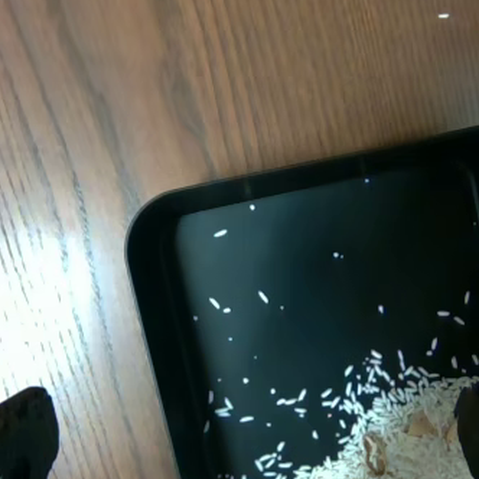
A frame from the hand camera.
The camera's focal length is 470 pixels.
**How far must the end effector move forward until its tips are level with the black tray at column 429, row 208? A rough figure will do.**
0.16 m

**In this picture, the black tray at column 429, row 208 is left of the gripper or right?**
Right

